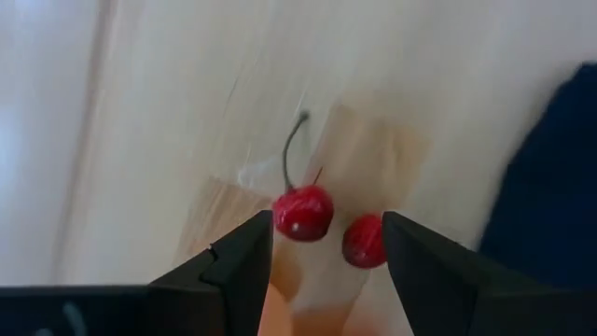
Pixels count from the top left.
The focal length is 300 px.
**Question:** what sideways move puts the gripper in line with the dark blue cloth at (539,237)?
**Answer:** 10.0 centimeters to the right

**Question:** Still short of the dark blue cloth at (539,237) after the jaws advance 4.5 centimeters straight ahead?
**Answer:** no

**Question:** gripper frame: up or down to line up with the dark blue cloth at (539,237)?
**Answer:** down

